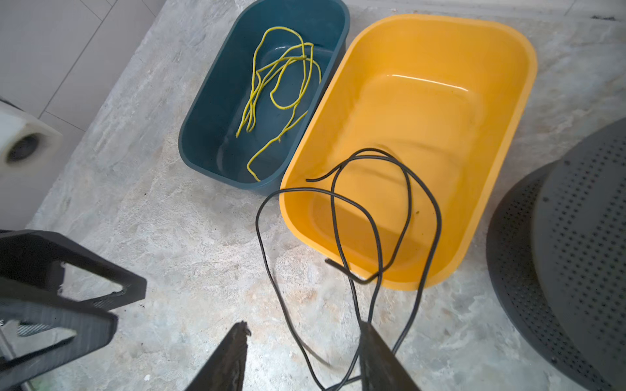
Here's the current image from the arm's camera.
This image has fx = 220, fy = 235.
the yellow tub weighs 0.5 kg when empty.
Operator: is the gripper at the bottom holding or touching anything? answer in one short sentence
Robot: it doesn't seem to be gripping anything, though the black cable runs right by its fingers.
Operator: the depth at the point at (266, 17)?
Robot: Approximately 0.31 m
Operator: Is the yellow tub at pixel (440, 101) in excess of 0.5 m from the lens? True or false?
Robot: False
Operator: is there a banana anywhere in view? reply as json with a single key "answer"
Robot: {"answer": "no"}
Operator: Depth reading at the point at (230, 108)?
Robot: Approximately 0.33 m
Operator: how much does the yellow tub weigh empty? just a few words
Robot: 0.5 kg
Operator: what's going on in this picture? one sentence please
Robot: a robot's view looks down on a mottled grey surface with a yellow tub, a dark teal tub holding a yellow cord, and a black cable draped over the yellow tub's edge.
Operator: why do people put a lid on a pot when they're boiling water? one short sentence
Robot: a lid traps heat so the water boils faster.
